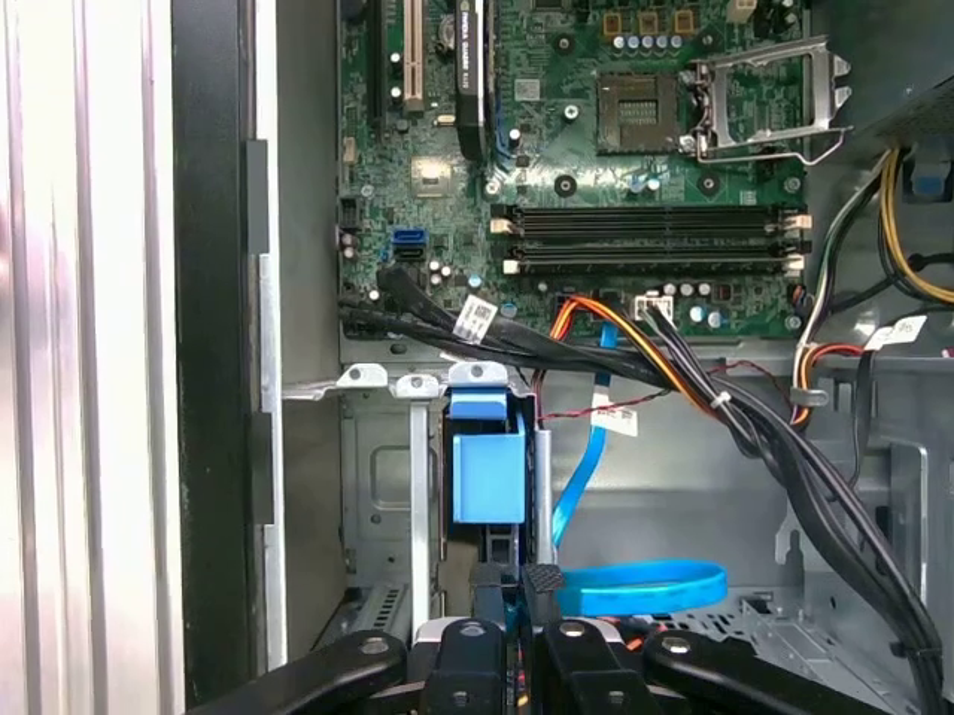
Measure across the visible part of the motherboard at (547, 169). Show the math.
Physical size ≈ 24.1 cm
Edges: (340, 169), (802, 169)
Apparent size = 802 - 340 = 462 px
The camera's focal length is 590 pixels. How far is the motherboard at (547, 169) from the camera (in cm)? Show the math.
Distance from the camera = focal length × physical size / apparent size = 590 × 24.1 / 462 = 30.8 cm
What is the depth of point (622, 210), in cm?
30.2
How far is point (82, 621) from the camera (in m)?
0.345
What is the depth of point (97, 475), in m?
0.343
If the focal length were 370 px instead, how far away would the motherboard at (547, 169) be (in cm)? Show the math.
Distance from the camera = focal length × physical size / apparent size = 370 × 24.1 / 462 = 19.3 cm
